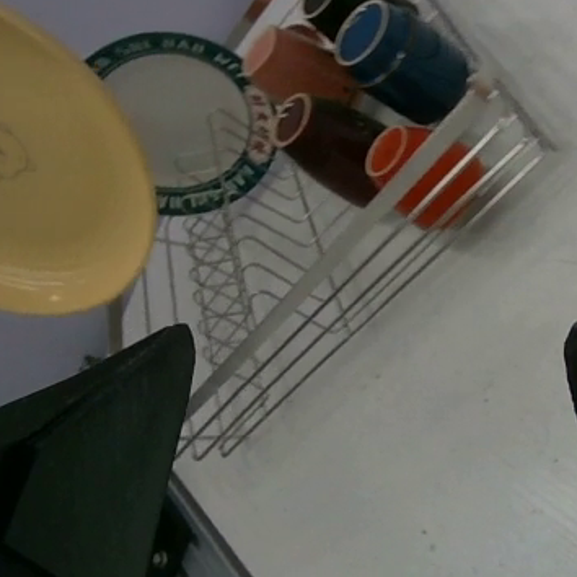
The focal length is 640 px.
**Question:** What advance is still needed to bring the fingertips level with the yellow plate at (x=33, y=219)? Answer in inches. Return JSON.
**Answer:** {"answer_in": 6.0}

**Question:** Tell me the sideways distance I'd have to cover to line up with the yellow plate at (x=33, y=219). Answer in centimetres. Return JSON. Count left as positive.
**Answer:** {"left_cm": 19.4}

